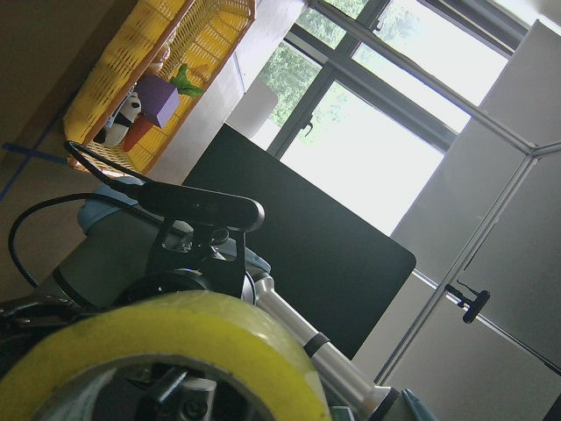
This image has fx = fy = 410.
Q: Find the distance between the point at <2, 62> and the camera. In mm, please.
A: 416
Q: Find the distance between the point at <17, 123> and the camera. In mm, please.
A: 492
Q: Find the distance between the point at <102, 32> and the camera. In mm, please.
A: 532
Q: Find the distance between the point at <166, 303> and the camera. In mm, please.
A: 120
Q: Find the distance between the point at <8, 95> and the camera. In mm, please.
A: 452
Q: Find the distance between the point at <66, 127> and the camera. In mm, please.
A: 549
